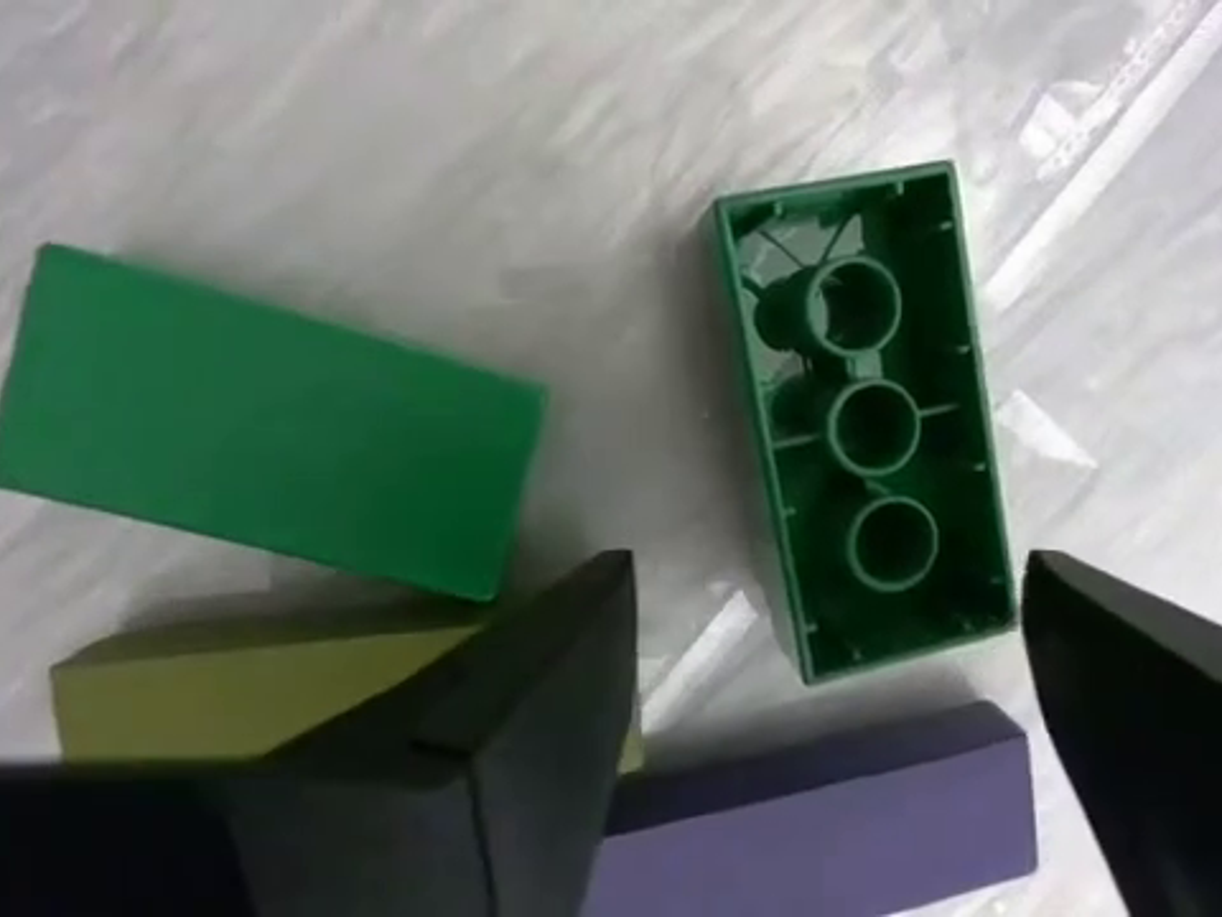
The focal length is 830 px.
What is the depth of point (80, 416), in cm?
9.7
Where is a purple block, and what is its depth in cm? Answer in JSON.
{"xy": [871, 824], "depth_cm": 12.4}
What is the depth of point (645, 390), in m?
0.13
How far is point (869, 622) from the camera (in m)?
0.12
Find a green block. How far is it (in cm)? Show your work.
Location: (210, 416)
Endpoints: (239, 540), (296, 313)
Span in the image = √((296 − 239)² + (540 − 313)²) = 234 px
Real span ≈ 2.9 cm
Depth = focal length × real span ÷ span in the image = 830 × 2.9 ÷ 234 = 10.3 cm
